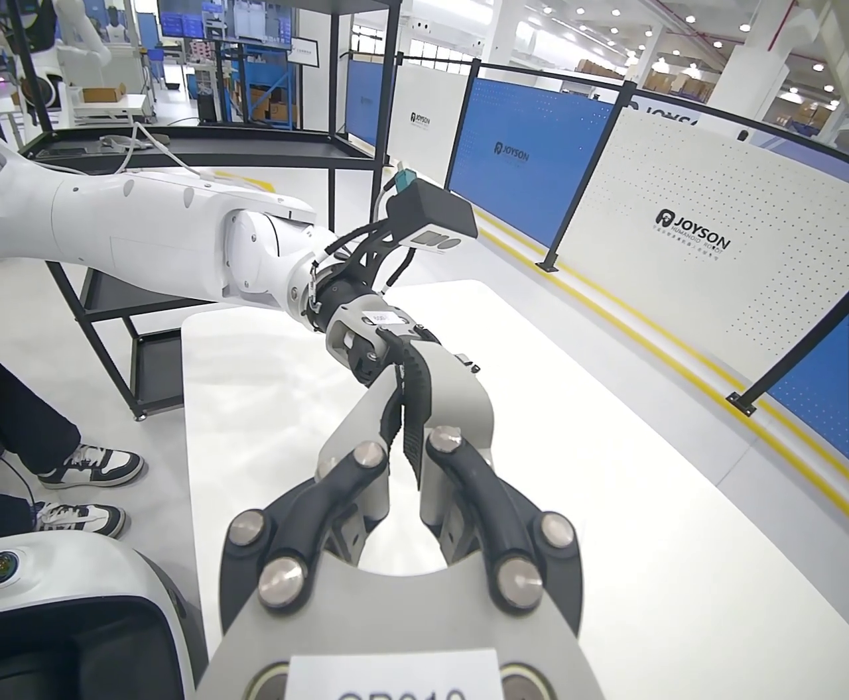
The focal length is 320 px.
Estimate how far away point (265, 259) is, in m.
0.286
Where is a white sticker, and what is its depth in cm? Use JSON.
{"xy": [440, 674], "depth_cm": 5.1}
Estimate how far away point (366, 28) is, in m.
3.223
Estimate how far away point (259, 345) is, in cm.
45.4
